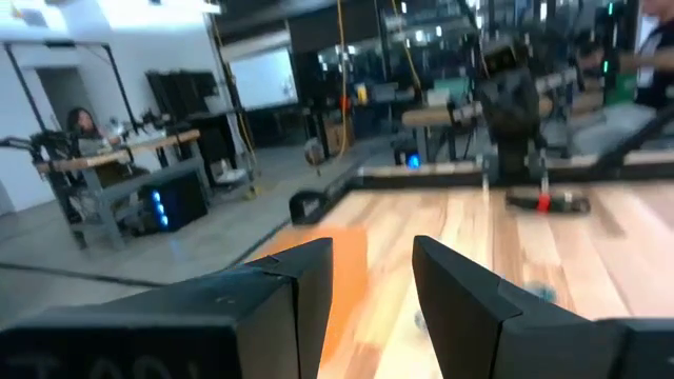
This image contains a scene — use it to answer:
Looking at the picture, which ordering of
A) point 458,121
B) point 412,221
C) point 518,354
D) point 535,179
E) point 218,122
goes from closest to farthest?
point 518,354
point 458,121
point 412,221
point 535,179
point 218,122

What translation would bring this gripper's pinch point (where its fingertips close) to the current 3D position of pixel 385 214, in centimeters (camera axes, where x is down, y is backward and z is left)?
(2.2, -56.2, -7.9)

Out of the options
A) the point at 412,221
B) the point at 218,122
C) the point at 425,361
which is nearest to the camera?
the point at 425,361

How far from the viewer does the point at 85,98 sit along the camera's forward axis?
4204 millimetres

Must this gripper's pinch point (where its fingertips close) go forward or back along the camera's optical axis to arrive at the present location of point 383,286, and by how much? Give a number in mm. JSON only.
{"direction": "forward", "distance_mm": 334}

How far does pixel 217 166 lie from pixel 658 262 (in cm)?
479.7

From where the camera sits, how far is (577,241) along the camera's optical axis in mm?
462

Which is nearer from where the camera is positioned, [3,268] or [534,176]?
[534,176]

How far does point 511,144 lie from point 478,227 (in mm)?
231

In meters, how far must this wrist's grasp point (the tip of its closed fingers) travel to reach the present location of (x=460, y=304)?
0.042

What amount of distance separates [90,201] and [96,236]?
0.631 m

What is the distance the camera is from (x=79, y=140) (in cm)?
310.5

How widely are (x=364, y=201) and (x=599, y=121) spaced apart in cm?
207.5

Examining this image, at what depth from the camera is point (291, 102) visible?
4873 millimetres

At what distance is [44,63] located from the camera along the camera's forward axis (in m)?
4.010

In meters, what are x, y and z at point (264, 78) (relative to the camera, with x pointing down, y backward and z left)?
(-1.626, -4.830, 1.072)

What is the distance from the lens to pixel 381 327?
372 millimetres

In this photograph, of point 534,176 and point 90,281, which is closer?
point 534,176

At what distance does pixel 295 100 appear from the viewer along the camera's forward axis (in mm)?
4886

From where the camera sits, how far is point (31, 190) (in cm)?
458.4

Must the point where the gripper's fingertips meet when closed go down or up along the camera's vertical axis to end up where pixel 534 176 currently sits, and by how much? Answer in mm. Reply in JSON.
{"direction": "up", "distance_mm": 52}

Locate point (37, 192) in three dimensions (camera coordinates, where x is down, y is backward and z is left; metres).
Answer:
(-0.013, -4.632, 4.158)

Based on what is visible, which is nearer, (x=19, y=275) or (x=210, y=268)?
(x=210, y=268)

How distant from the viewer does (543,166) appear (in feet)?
2.238

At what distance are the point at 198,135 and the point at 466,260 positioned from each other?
4042mm

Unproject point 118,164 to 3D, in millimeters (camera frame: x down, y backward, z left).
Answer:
(-276, -3301, 2165)

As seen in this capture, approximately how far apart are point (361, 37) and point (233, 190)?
2.701 meters
